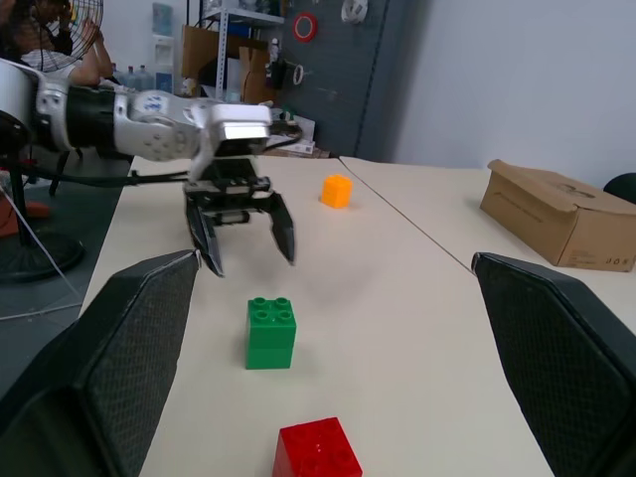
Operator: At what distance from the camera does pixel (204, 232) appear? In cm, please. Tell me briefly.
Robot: The camera sees pixel (204, 232) at a depth of 31.5 cm.
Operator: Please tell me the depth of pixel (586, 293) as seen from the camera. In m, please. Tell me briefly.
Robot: From the viewpoint of this photo, pixel (586, 293) is 0.070 m away.
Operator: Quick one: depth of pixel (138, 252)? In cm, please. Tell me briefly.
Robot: The distance between the lens and pixel (138, 252) is 36.9 cm.
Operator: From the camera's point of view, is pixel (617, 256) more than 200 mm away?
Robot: yes
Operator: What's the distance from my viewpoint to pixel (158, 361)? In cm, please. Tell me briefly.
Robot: Along the camera's viewing axis, pixel (158, 361) is 7.4 cm out.
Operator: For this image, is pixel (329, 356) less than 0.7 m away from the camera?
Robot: yes
